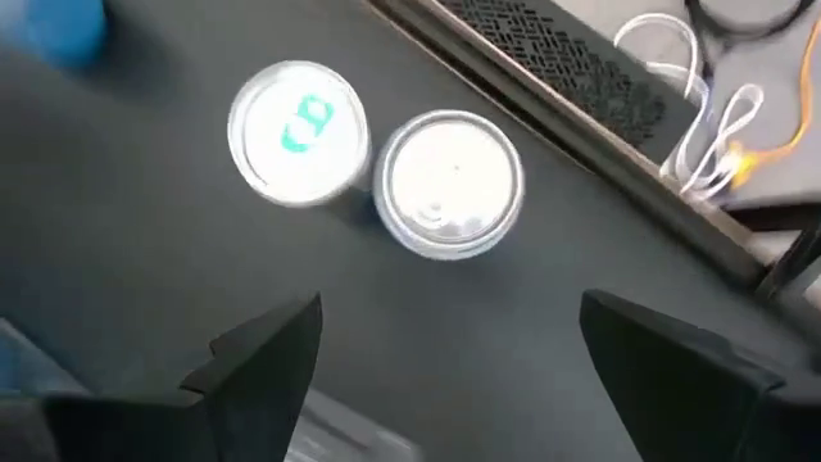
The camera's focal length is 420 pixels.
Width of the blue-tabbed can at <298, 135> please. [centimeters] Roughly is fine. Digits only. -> 5
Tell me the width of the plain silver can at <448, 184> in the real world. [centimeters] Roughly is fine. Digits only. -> 6
